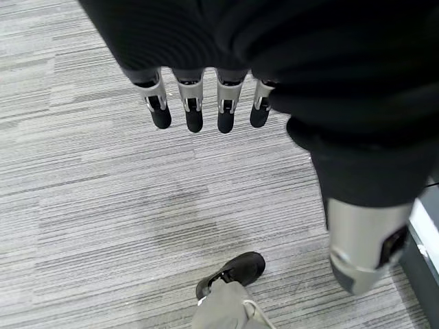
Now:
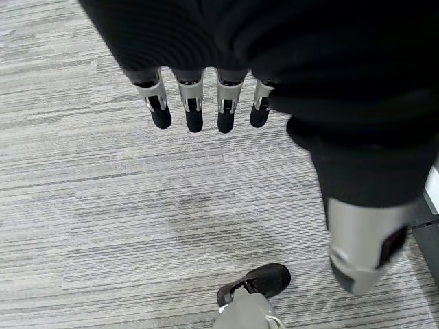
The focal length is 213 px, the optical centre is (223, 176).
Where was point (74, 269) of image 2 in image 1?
[44, 281]
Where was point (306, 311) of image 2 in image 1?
[281, 294]
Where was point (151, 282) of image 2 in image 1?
[128, 286]
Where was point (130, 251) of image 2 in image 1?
[104, 256]
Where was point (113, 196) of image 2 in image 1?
[81, 201]
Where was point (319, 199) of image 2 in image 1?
[289, 187]
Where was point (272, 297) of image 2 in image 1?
[249, 284]
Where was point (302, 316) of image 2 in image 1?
[278, 299]
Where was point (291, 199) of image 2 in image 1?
[262, 188]
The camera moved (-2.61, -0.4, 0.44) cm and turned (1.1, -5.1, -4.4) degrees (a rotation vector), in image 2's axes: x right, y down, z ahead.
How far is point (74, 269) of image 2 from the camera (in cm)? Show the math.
Same point in image 1: (44, 281)
Lens distortion: small
With the camera's turn undone = (44, 281) rotated by (-1.1, 5.1, 4.4) degrees = (66, 266)
Disparity in x = 66 − 74 = -8 px, too small to triangulate
Depth by eye ≈ 55.6 cm
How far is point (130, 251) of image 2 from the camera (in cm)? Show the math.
Same point in image 1: (104, 256)
Lens distortion: small
With the camera's turn undone = (104, 256) rotated by (-1.1, 5.1, 4.4) degrees = (121, 249)
Disparity in x = 121 − 130 = -9 px, too small to triangulate
Depth by eye ≈ 56.9 cm
